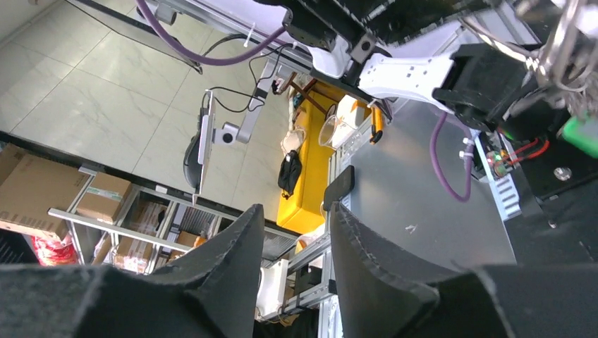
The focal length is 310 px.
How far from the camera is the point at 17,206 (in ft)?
6.554

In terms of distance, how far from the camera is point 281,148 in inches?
125.25

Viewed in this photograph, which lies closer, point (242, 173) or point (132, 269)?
point (132, 269)

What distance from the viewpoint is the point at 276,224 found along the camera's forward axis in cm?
277.7

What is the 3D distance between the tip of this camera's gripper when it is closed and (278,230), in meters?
2.692

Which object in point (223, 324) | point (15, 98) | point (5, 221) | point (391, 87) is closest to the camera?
point (223, 324)

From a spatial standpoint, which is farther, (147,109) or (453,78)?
(147,109)

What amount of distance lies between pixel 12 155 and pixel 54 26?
130.6cm

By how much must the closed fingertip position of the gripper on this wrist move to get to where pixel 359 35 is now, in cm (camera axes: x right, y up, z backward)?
(3.9, 10.3, -3.9)

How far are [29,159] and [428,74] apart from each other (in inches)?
107.88

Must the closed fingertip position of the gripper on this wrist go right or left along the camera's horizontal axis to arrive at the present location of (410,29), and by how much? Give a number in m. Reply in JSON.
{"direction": "right", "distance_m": 0.060}

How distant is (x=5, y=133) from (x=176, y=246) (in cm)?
142.2

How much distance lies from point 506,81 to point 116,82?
304.9 centimetres

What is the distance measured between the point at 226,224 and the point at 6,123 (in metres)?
1.757

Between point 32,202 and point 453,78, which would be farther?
point 32,202

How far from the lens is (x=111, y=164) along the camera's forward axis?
2307 millimetres

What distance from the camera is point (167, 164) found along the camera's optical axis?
247.5cm

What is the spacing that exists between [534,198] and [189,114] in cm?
281.1

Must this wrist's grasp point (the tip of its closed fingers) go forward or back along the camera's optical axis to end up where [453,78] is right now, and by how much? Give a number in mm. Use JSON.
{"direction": "forward", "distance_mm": 202}

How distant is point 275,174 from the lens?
2993 mm

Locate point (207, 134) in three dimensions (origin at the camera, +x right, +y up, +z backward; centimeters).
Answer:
(-15.5, 6.3, -51.2)

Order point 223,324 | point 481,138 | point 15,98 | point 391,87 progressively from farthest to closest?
point 15,98
point 481,138
point 391,87
point 223,324

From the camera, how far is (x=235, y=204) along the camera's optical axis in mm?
2667

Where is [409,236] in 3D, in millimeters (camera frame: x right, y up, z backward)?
(186, -110, -515)

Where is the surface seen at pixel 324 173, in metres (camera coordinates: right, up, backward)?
(0.218, -0.017, -2.717)

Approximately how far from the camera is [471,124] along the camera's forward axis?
1.148 feet

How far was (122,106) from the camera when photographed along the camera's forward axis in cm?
256.3
